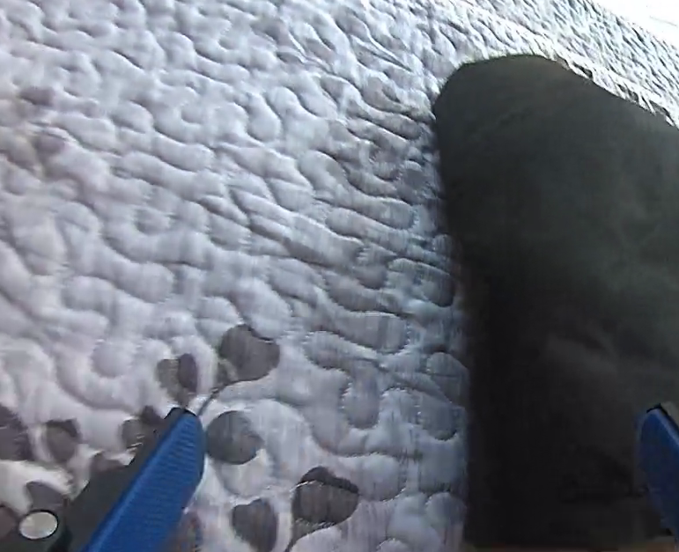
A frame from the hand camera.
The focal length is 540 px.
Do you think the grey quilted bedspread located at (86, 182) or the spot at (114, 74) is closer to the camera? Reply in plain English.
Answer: Should be the grey quilted bedspread located at (86, 182).
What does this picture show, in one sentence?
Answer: It shows a gripper with blue jaw tips over a light quilted cover, with a dark fabric item lying between the jaws.
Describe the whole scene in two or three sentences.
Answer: A pale quilted cover with a winding stitched pattern and grey leaf-like prints fills most of the view. A dark, greenish-black piece of fabric lies on it at the right. The blue-tipped jaws of a gripper reach in from the bottom left and the right edge.
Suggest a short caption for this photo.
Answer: Dark cloth on a quilted bedspread
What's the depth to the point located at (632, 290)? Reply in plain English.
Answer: It's roughly 23.5 centimetres from the lens.
